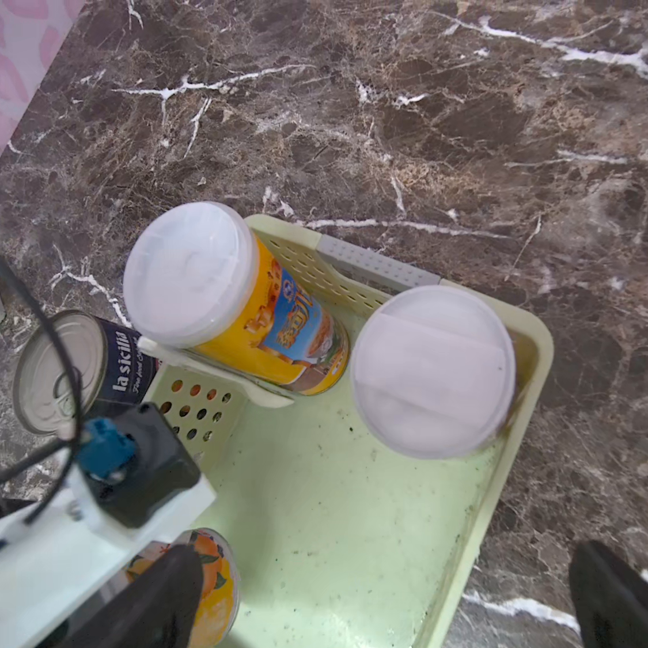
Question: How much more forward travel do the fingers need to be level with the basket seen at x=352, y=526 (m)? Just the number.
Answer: 0.125

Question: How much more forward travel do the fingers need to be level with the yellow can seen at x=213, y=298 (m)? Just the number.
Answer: 0.095

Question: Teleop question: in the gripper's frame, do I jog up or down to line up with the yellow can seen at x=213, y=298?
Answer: up

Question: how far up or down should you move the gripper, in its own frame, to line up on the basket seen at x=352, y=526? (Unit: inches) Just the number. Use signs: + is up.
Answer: -5.3

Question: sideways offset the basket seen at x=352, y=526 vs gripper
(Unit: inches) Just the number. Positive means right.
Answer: -0.8

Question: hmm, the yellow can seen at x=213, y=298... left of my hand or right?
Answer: left

